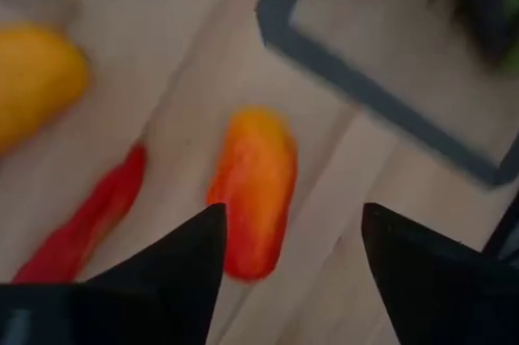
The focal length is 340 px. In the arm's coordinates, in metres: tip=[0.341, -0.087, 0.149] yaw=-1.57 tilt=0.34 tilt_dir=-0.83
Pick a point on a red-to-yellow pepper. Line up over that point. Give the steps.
Red-to-yellow pepper: pixel (256, 178)
Spot straight below the gripper: (240, 171)
Error right in the image ≈ 0.009 m
Error up in the image ≈ -0.004 m
Image right, in the arm's axes = (cos(yaw), sin(yaw)) = (cos(-1.57), sin(-1.57)) = (0.001, -1.000)
Image up, in the arm's axes = (-sin(yaw), cos(yaw)) = (1.000, 0.001)
Move = error right × image right + error up × image up = 0.009 × (0.001, -1.000) + (-0.004) × (1.000, 0.001) = (-0.004, -0.009) m
Target = tip + move = (0.341, -0.087) + (-0.004, -0.009) = (0.337, -0.096) m
Distance to move = √((-0.004)² + (-0.009)²) = 0.010 m
Lined up to begin with (within 0.02 m)? 0.010 < 0.02, so yes
